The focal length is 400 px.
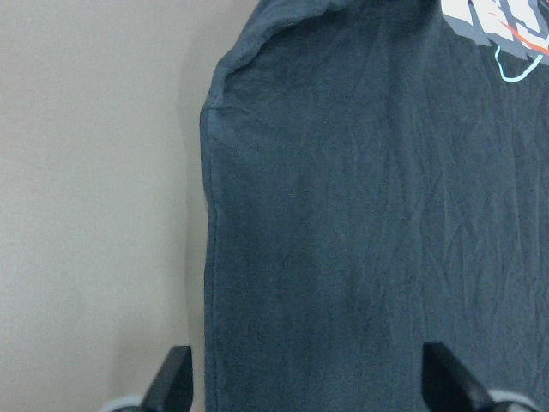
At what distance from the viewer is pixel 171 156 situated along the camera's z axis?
214 millimetres

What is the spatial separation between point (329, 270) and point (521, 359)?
181 millimetres

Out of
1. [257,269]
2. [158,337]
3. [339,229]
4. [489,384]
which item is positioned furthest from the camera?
[489,384]

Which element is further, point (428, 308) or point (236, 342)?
point (428, 308)

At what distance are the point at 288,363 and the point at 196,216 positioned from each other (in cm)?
9.5

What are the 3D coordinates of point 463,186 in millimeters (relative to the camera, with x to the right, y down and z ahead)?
(139, -16, 295)

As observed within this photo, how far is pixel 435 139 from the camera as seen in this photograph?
28.8 cm

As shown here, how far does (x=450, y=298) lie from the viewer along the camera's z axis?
0.276m

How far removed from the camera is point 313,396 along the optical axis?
224mm

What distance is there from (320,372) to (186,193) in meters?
0.126

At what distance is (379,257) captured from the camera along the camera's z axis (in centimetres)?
25.6

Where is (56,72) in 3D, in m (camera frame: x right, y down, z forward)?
(-0.107, -0.066, 0.195)

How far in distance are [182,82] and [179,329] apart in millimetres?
132

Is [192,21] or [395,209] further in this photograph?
[395,209]

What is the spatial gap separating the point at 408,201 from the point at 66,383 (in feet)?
0.730

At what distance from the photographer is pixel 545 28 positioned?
1.198 ft

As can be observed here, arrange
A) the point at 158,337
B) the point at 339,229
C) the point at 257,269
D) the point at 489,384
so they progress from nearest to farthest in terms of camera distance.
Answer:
the point at 158,337
the point at 257,269
the point at 339,229
the point at 489,384

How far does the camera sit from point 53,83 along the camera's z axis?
0.194 m

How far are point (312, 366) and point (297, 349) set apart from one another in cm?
1.4

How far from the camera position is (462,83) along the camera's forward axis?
1.007 ft

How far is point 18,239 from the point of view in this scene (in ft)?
0.589

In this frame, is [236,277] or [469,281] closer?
[236,277]

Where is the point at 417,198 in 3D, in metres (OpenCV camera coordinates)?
(0.098, -0.006, 0.275)
